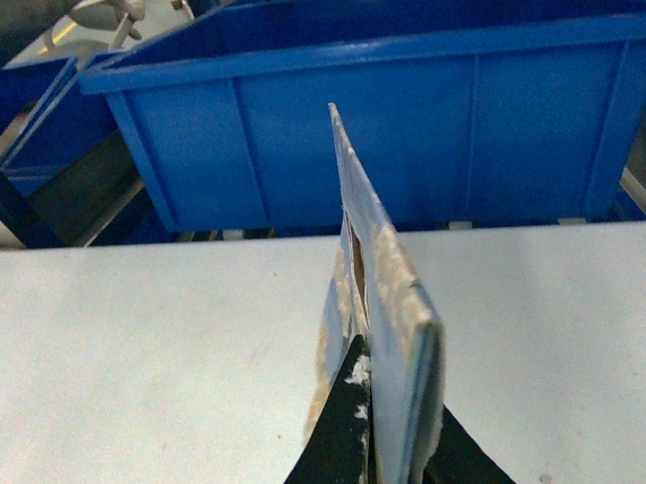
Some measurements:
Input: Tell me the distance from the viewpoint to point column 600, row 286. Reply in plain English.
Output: About 29.7 centimeters.
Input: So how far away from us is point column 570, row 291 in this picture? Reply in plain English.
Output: Maybe 29.8 centimeters.
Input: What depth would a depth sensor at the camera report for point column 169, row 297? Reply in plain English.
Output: 35.7 centimeters, roughly.
